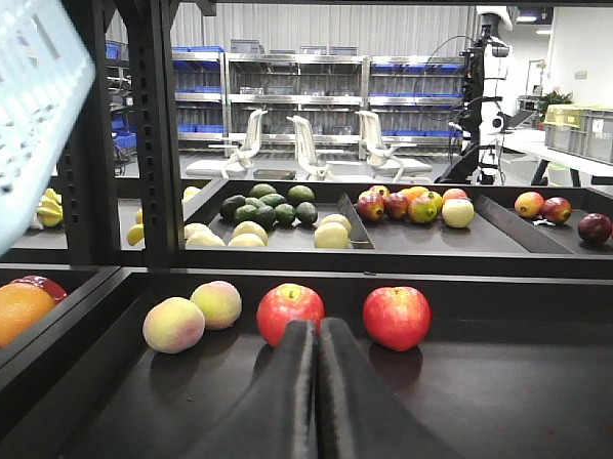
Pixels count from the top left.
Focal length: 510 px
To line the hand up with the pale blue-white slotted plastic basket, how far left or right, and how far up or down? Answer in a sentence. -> Move 8.0 inches to the left and 1.9 inches up to align with the pale blue-white slotted plastic basket.
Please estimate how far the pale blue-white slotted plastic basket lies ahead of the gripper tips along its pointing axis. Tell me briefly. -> 12.1 inches in the pointing direction.
